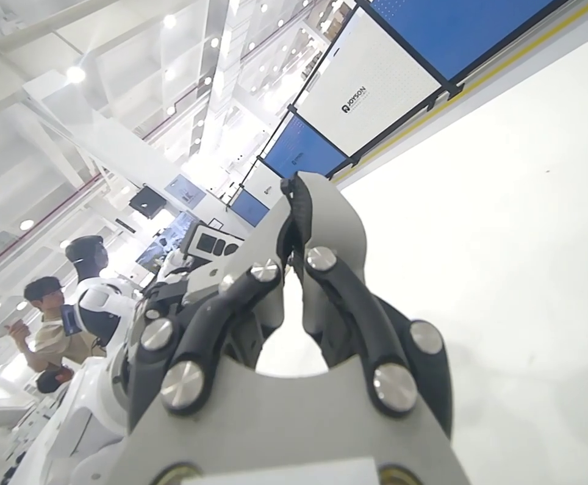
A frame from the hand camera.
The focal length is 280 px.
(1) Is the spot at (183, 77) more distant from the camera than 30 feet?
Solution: no
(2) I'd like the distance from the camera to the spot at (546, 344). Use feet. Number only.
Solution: 0.6
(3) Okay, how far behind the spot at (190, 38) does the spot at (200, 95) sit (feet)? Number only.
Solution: 4.0
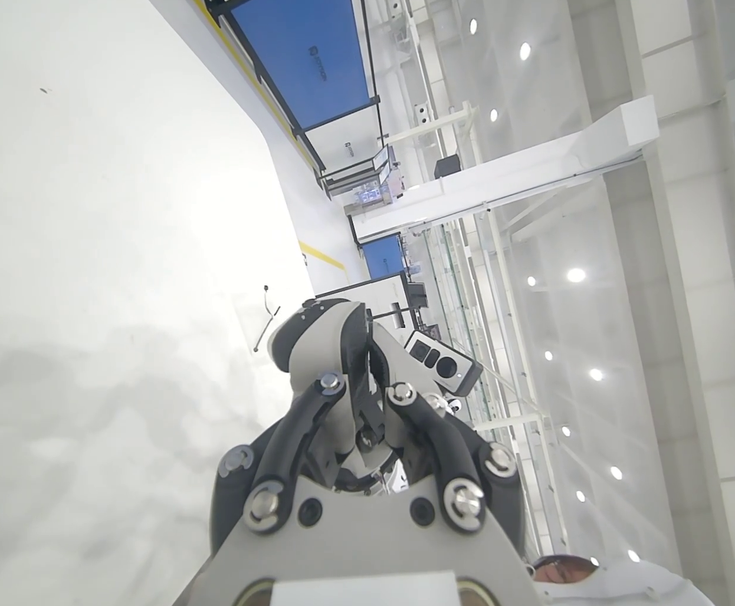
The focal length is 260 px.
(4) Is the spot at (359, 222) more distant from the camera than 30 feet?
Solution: no
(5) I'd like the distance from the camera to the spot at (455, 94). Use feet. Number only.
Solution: 13.9
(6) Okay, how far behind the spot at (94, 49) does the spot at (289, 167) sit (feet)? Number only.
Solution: 6.2
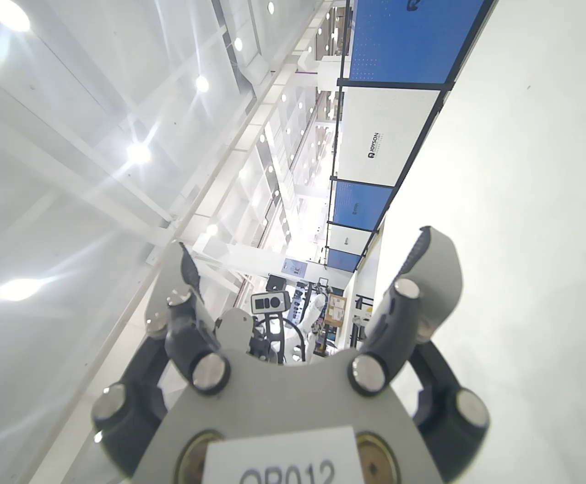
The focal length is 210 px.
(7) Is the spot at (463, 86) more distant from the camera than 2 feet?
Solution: no
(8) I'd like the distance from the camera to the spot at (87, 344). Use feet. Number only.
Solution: 9.5
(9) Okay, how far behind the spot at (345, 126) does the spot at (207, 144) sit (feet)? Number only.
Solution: 4.8
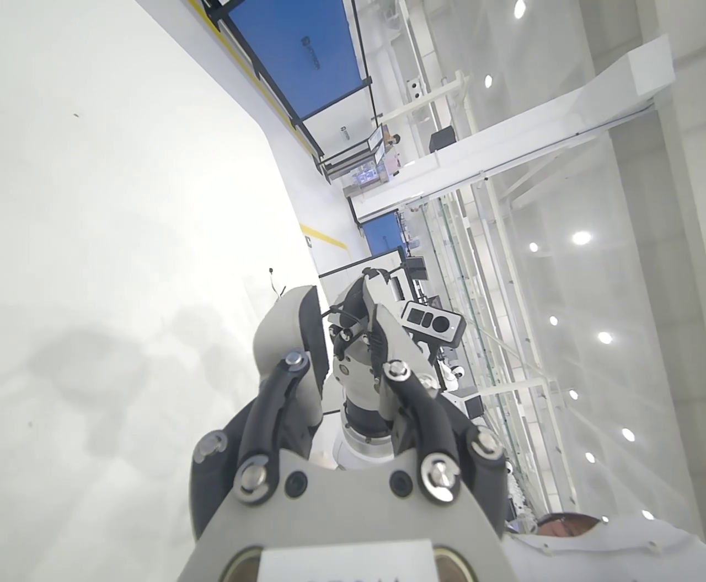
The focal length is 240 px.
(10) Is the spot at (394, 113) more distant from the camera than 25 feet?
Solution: no
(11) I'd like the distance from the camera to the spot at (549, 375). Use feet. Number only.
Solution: 12.4
